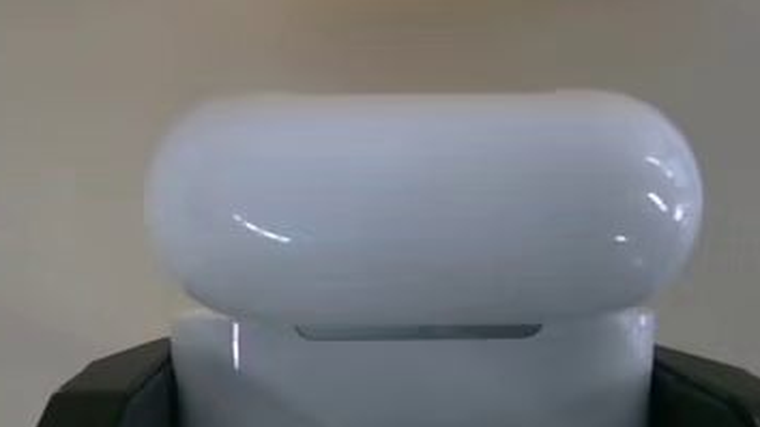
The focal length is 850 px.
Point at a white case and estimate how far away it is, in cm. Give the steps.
Position in the image: (417, 350)
Edges: (172, 343), (653, 337)
Span in pixels = √((653 − 172)² + (343 − 337)²) = 481 px
Actual span ≈ 4.8 cm
Distance = focal length × actual span / span in pixels = 850 × 4.8 / 481 = 8.5 cm
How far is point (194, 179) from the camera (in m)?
0.074
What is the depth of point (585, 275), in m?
0.076
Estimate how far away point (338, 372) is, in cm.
8.4
